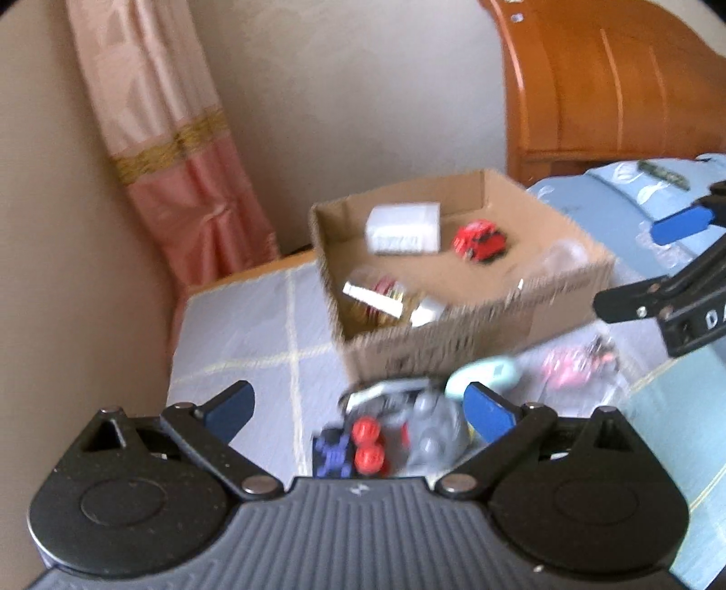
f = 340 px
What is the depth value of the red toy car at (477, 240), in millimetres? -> 328 mm
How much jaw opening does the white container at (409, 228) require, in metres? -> 0.083 m
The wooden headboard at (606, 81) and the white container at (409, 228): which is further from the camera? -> the wooden headboard
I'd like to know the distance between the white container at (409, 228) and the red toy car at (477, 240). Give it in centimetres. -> 7.9 cm
